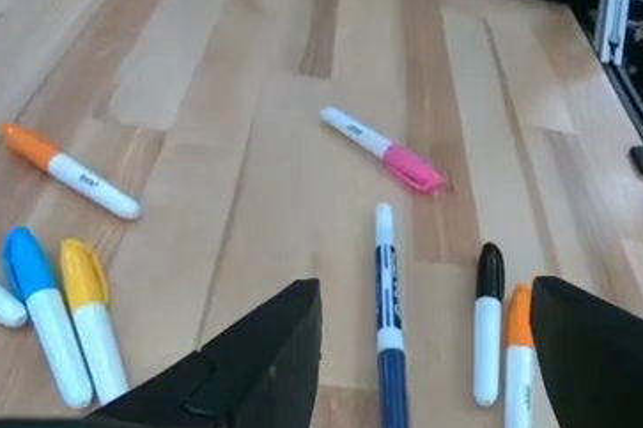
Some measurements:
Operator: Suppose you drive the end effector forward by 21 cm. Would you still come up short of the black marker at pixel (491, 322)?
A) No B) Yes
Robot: A) No
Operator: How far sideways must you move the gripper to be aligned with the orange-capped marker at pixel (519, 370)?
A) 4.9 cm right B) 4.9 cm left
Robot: A) 4.9 cm right
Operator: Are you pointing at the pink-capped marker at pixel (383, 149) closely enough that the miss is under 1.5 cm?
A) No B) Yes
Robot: A) No
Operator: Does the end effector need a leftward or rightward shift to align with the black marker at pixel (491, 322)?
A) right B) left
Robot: A) right
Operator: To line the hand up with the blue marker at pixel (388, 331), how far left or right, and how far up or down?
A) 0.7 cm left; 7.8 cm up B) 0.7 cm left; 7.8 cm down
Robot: B) 0.7 cm left; 7.8 cm down
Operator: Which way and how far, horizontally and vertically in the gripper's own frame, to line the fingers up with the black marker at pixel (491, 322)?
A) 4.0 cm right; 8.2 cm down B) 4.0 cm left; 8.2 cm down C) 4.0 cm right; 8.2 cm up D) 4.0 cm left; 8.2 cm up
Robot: A) 4.0 cm right; 8.2 cm down
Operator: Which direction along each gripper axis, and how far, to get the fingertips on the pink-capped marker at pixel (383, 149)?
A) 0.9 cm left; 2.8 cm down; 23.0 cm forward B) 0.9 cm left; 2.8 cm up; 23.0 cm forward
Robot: A) 0.9 cm left; 2.8 cm down; 23.0 cm forward
